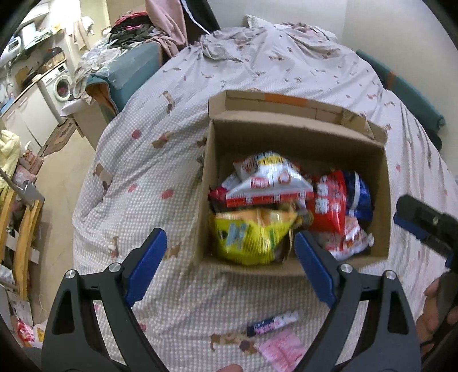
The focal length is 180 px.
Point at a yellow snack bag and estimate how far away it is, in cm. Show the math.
Location: (248, 235)
Opposite edges: (217, 239), (286, 234)
Size in pixels = √((286 − 217)² + (239 − 234)²) = 69 px
True size ≈ 7.6 cm
Distance = focal length × true size / size in pixels = 180 × 7.6 / 69 = 19.8 cm
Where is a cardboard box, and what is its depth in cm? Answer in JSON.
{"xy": [311, 132], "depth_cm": 21.3}
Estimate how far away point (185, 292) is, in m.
0.22
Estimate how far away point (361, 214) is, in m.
0.23
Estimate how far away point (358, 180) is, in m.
0.23
